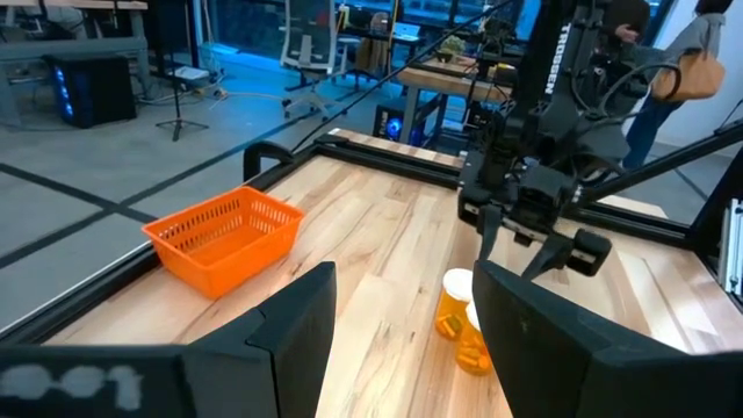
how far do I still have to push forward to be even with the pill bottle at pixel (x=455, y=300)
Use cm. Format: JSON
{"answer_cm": 22.7}
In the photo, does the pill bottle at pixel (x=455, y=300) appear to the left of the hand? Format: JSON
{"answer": false}
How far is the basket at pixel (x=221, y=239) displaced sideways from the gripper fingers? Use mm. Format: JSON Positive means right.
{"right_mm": -212}
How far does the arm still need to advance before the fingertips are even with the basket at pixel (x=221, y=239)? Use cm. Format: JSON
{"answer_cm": 35.3}
